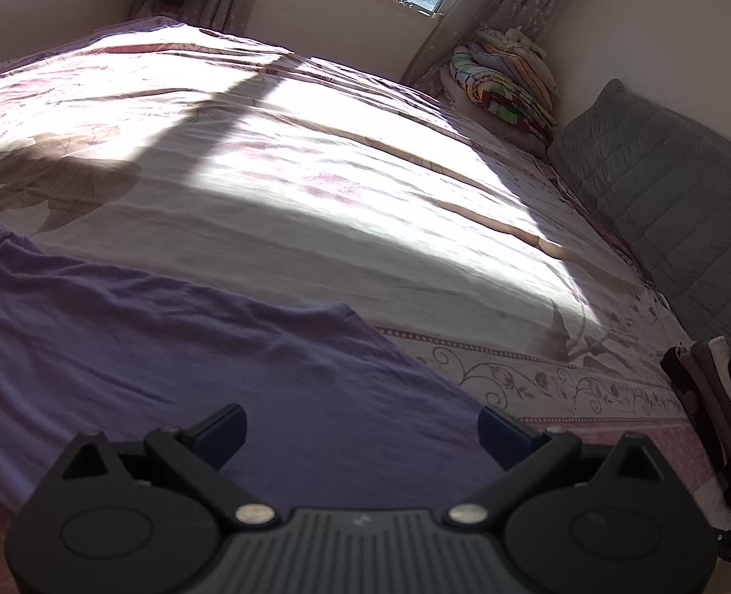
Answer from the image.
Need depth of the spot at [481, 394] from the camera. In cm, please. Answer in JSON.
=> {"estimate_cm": 25.5}
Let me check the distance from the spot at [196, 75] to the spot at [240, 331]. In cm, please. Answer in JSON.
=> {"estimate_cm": 63.7}
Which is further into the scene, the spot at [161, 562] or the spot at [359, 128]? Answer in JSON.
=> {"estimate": "spot at [359, 128]"}
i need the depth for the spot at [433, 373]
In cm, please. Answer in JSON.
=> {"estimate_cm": 24.0}
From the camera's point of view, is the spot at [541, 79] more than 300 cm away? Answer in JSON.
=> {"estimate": false}
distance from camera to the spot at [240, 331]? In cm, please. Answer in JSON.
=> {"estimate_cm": 19.4}
